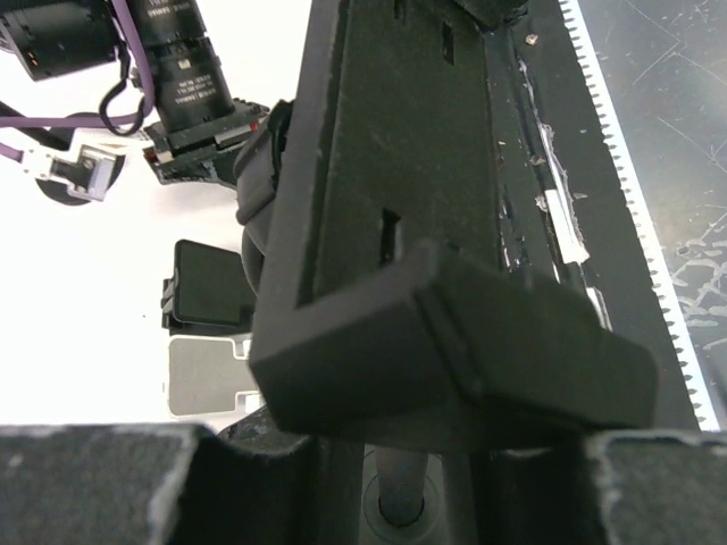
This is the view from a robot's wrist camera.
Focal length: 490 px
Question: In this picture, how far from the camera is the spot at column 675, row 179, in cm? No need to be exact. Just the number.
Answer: 40

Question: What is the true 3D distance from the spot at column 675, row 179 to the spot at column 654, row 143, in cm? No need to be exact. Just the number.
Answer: 4

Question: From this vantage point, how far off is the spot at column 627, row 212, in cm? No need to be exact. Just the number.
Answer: 40

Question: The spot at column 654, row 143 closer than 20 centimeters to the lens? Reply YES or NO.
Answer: NO.

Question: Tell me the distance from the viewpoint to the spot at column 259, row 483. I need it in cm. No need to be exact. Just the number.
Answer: 5

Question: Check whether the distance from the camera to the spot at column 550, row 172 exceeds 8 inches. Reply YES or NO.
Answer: YES.

